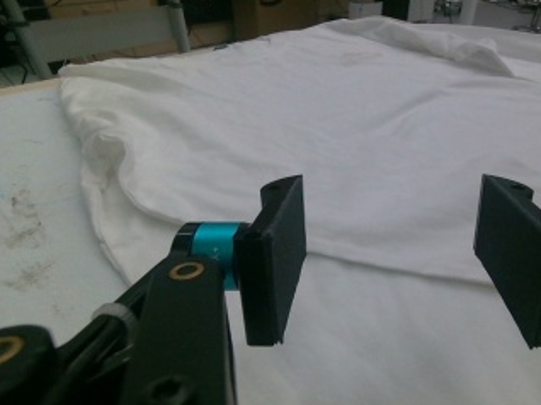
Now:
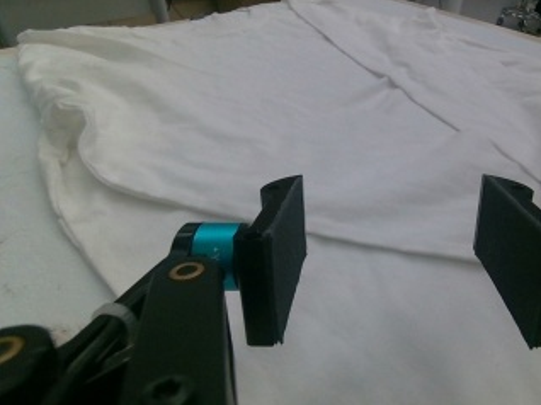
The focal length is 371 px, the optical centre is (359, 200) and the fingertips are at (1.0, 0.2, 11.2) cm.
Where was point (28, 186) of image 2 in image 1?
[71, 212]
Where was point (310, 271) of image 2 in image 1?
[334, 293]
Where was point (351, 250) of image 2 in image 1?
[373, 274]
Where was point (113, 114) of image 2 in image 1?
[147, 143]
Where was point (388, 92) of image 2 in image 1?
[405, 118]
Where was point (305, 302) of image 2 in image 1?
[331, 324]
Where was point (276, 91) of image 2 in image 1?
[297, 118]
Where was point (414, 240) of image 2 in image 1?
[433, 264]
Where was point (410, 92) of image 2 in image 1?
[427, 118]
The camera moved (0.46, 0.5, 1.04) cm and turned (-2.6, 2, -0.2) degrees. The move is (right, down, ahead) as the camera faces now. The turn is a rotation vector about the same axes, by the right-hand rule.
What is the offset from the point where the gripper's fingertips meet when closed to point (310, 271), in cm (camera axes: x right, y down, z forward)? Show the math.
Match in image 1: (334, 293)
Lens distortion: small
With the camera's turn undone = (334, 293) rotated by (2.6, -2, 0.2) degrees = (321, 275)
Shift in x = 321 - 310 = 11 px
Pixels from centre = 321 - 359 = -38 px
Depth = (focal length * move right - pixels from centre * move ahead) / shift = (371 * 0.46 - (-38) * 1.04) / 11 = (170.66 - (-39.52)) / 11 = 210.18 / 11 = 19.1 cm
Right of the camera = (x - centre x) * depth / focal length = (310 - 359) * 19.1 / 371 = -2.5 cm
Down from the camera = (y - centre y) * depth / focal length = (271 - 200) * 19.1 / 371 = 3.7 cm
From the fingertips = (right, down, depth) - fingertips = (-2.5, 3.7, 19.1) - (1.0, 0.2, 11.2) = (-3.5, 3.5, 7.9) cm
Between the fingers? no
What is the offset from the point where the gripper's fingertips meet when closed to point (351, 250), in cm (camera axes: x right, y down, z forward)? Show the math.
Match in image 1: (373, 274)
Lens distortion: small
With the camera's turn undone = (373, 274) rotated by (2.6, -2, 0.2) degrees = (360, 257)
Shift in x = 360 - 351 = 9 px, too small to triangulate
Depth by eye: about 19.5 cm
Right of the camera = (x - centre x) * depth / focal length = (351 - 359) * 19.5 / 371 = -0.4 cm
Down from the camera = (y - centre y) * depth / focal length = (250 - 200) * 19.5 / 371 = 2.6 cm
From the fingertips = (right, down, depth) - fingertips = (-0.4, 2.6, 19.5) - (1.0, 0.2, 11.2) = (-1.4, 2.4, 8.3) cm
Between the fingers? no
